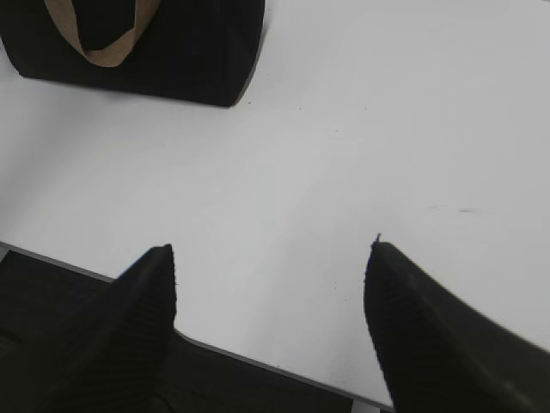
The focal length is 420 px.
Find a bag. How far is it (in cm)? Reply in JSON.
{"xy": [190, 44], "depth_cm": 39.5}
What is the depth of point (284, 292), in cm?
33.0
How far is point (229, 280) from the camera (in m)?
0.336
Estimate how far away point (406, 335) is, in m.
0.092
